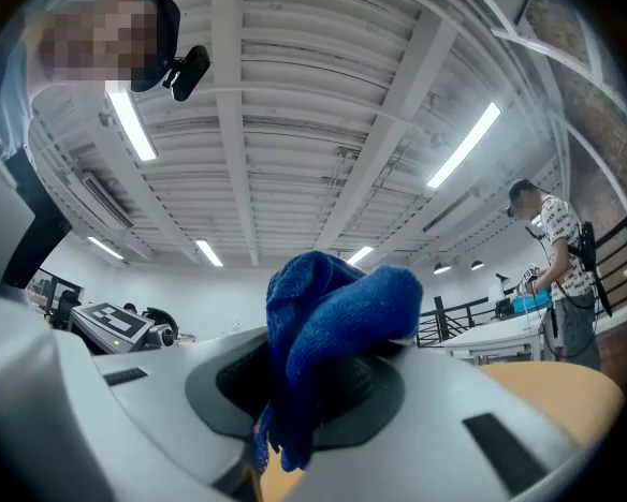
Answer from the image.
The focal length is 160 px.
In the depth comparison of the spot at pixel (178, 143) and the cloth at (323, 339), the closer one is the cloth at (323, 339).
